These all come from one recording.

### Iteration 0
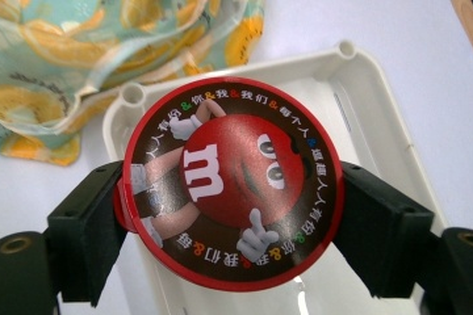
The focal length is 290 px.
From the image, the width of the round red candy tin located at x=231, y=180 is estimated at 7cm.

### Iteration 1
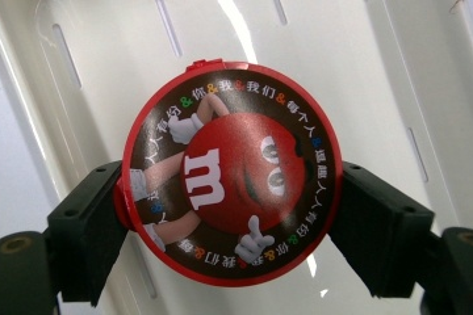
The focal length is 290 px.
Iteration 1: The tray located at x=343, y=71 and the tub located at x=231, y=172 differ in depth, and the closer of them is the tub.
